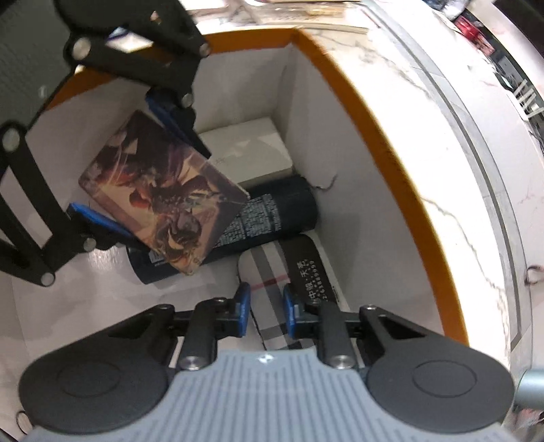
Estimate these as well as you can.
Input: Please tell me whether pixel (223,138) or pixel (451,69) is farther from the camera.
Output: Pixel (451,69) lies farther out.
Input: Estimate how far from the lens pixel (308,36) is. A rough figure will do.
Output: Around 17 cm.
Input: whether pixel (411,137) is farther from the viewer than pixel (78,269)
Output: yep
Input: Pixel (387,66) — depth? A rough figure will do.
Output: Its depth is about 36 cm.
